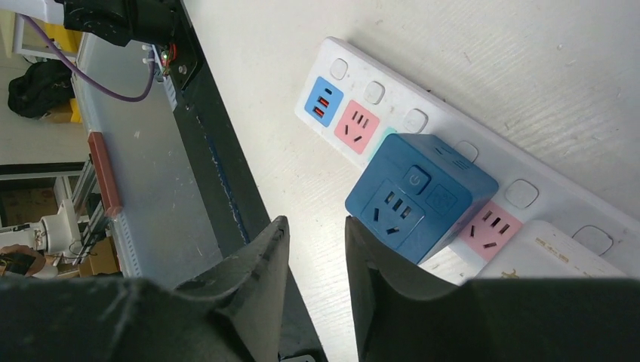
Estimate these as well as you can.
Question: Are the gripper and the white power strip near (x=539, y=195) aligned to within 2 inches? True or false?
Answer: False

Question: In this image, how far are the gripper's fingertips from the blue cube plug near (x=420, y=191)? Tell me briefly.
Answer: It's 2.4 inches.

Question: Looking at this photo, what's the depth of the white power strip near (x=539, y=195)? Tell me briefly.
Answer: It's about 7.4 inches away.

